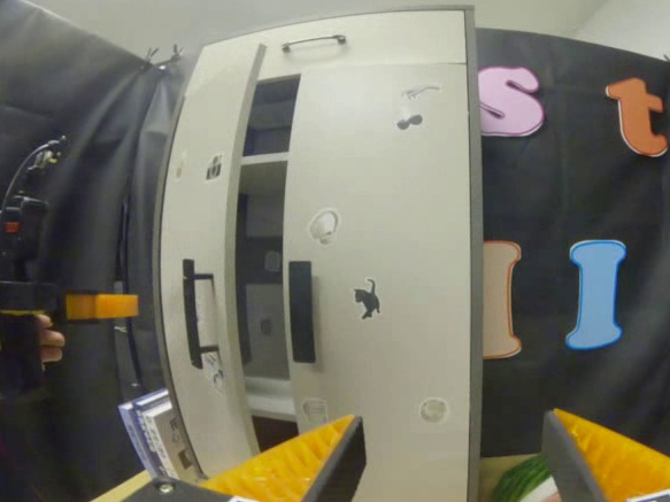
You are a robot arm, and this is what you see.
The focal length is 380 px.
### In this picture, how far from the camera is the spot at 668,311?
about 635 millimetres

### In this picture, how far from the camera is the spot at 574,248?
about 730 millimetres

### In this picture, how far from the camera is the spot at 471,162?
about 464 millimetres

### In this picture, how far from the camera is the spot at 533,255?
about 758 millimetres

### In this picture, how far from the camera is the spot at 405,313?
about 469 millimetres

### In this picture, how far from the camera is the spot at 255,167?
about 625 millimetres

